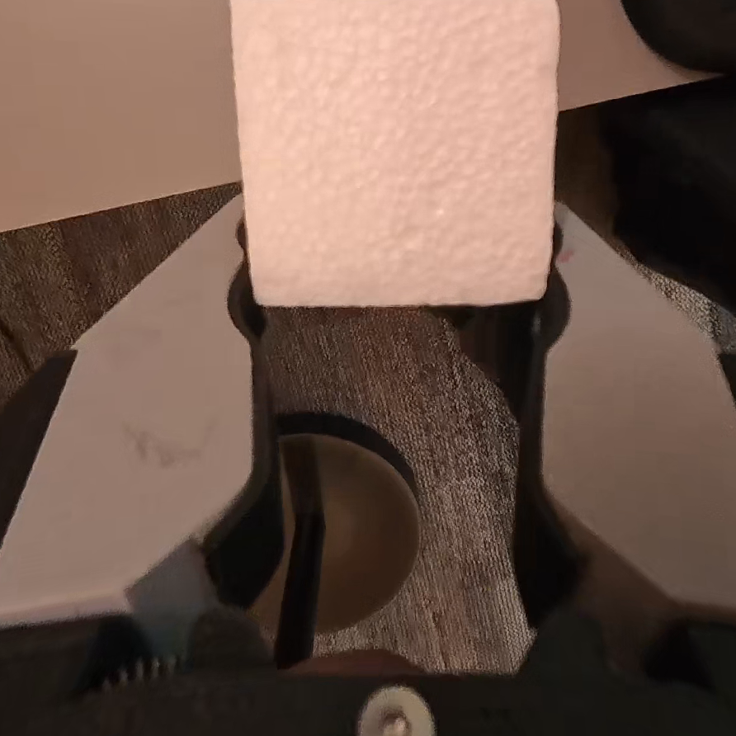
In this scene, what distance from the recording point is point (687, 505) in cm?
7.2

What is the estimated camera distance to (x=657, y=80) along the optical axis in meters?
0.22

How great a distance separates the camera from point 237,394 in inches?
3.42

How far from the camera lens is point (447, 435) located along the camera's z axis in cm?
116.1

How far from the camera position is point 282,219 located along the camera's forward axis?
0.340ft

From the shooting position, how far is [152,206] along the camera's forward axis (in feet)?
3.33

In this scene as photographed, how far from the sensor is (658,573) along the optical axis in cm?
6.7

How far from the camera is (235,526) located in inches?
2.90

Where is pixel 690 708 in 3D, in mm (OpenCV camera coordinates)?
(25, 25, 55)

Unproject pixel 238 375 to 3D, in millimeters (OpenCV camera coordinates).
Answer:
(-17, 0, 91)

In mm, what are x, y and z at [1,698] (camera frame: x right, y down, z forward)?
(-30, 26, 62)

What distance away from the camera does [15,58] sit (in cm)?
22.1
